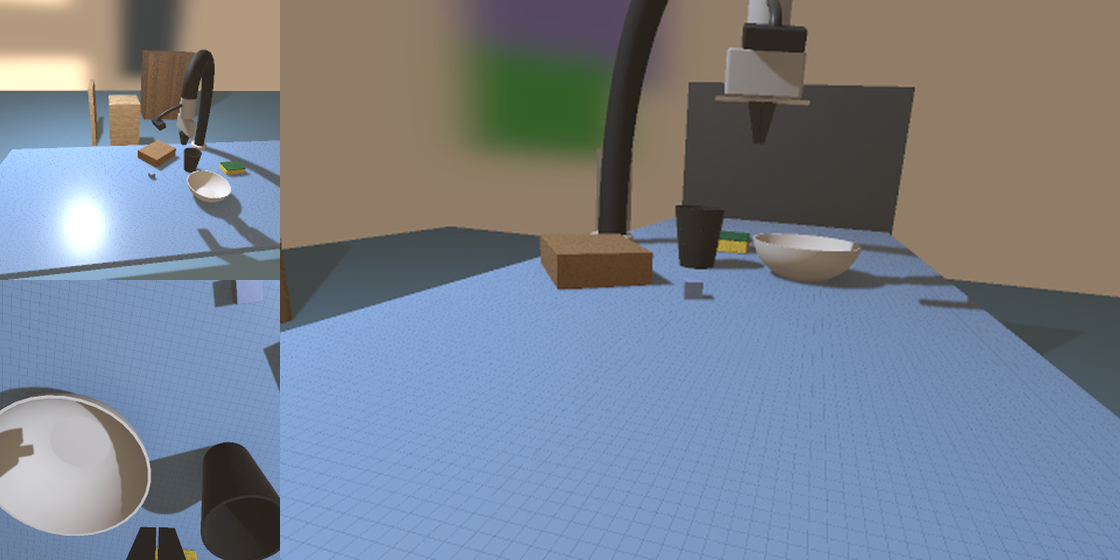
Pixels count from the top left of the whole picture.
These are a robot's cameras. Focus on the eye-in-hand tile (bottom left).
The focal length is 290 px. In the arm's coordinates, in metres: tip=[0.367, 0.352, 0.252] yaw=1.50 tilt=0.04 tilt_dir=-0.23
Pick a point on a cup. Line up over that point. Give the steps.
Cup: at (241, 518)
Where the gripper would land: (163, 377)
Offset right in the picture: about 0.093 m
Offset up in the picture: about -0.145 m
Picture right, in the arm's axes = (cos(yaw), sin(yaw)) = (cos(1.50), sin(1.50)) = (0.071, 0.997)
Picture up, in the arm's axes = (-sin(yaw), cos(yaw)) = (-0.997, 0.071)
Move = offset right * picture right + offset up * picture up = 0.093 * (0.071, 0.997) + (-0.145) * (-0.997, 0.071) = (0.151, 0.082) m
New position = tip + move = (0.367, 0.352) + (0.151, 0.082) = (0.518, 0.434) m
Length of the move = sqrt(0.151^2 + 0.082^2) = 0.172 m
Already lined up (within 0.02 m)? 0.172 >= 0.02, so no
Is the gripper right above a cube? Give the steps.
Cube: at (246, 288)
Where the gripper would land: (163, 377)
Offset right in the picture: about 0.072 m
Offset up in the picture: about 0.099 m
Picture right, in the arm's axes = (cos(yaw), sin(yaw)) = (cos(1.50), sin(1.50)) = (0.071, 0.997)
Picture up, in the arm's axes = (-sin(yaw), cos(yaw)) = (-0.997, 0.071)
Move = offset right * picture right + offset up * picture up = 0.072 * (0.071, 0.997) + 0.099 * (-0.997, 0.071) = (-0.094, 0.079) m
New position = tip + move = (0.367, 0.352) + (-0.094, 0.079) = (0.273, 0.431) m
Length of the move = sqrt((-0.094)^2 + 0.079^2) = 0.123 m
Lined up (within 0.02 m)? 0.123 >= 0.02, so no
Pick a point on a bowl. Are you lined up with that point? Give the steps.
Bowl: at (63, 464)
Where the gripper would land: (163, 377)
Offset right in the picture: about -0.121 m
Offset up in the picture: about -0.120 m
Picture right, in the arm's axes = (cos(yaw), sin(yaw)) = (cos(1.50), sin(1.50)) = (0.071, 0.997)
Picture up, in the arm's axes = (-sin(yaw), cos(yaw)) = (-0.997, 0.071)
Move = offset right * picture right + offset up * picture up = -0.121 * (0.071, 0.997) + (-0.120) * (-0.997, 0.071) = (0.111, -0.129) m
New position = tip + move = (0.367, 0.352) + (0.111, -0.129) = (0.478, 0.223) m
Length of the move = sqrt(0.111^2 + (-0.129)^2) = 0.170 m
Lined up (within 0.02 m)? 0.170 >= 0.02, so no
